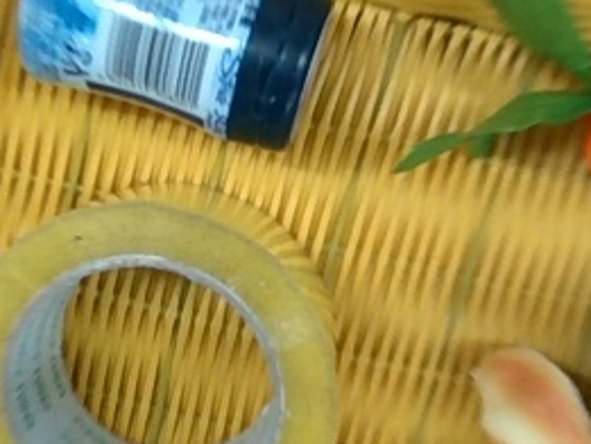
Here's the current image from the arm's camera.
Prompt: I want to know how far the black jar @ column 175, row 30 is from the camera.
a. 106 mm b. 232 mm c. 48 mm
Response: b

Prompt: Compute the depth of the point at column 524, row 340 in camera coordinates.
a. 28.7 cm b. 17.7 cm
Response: a

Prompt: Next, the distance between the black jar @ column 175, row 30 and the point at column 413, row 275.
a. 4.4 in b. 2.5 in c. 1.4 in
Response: a

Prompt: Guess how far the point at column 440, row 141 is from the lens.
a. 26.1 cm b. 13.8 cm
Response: a

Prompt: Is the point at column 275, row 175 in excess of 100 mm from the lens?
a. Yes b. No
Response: a

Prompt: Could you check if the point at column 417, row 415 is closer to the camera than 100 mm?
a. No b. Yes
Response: a

